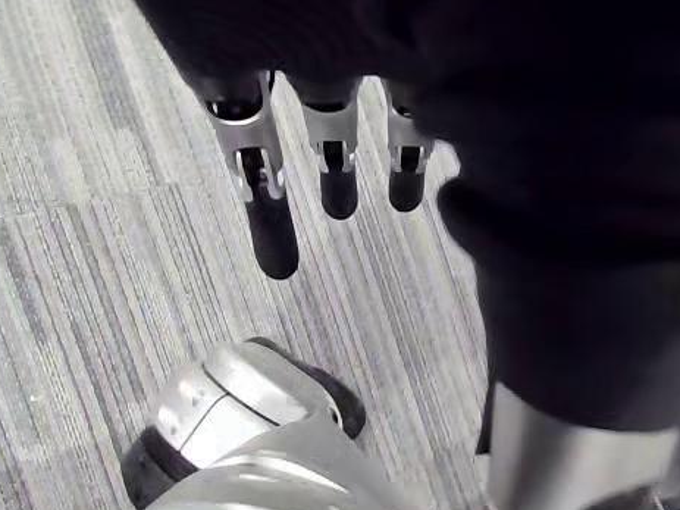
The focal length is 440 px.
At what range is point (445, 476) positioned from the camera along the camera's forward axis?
0.661m

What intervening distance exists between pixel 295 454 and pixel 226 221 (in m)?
0.431

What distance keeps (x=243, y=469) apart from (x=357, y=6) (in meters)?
0.174

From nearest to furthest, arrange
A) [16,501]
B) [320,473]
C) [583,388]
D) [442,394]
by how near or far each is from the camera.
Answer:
[583,388] → [320,473] → [16,501] → [442,394]

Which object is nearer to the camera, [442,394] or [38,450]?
[38,450]

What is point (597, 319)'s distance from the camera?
61 millimetres

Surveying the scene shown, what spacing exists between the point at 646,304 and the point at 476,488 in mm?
737

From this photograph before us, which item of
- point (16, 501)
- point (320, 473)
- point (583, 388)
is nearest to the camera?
point (583, 388)

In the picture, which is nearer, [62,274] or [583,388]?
[583,388]

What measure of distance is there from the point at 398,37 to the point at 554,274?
0.042 metres

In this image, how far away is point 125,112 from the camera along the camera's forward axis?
57.7 cm

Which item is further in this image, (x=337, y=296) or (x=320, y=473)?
(x=337, y=296)

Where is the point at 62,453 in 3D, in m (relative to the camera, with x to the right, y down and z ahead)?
(-0.312, 0.225, 0.539)

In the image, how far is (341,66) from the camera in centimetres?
8.5

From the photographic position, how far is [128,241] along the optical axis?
569mm

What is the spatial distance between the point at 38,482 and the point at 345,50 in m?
0.632

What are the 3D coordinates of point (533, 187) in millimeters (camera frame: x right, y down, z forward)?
(27, -9, 59)

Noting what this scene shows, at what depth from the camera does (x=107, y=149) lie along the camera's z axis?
1.876 ft

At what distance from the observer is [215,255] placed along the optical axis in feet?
1.927

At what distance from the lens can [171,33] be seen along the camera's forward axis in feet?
0.280

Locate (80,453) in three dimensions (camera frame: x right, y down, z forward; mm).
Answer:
(-295, 228, 544)

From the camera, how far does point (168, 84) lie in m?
0.589

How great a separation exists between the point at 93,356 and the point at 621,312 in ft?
1.982
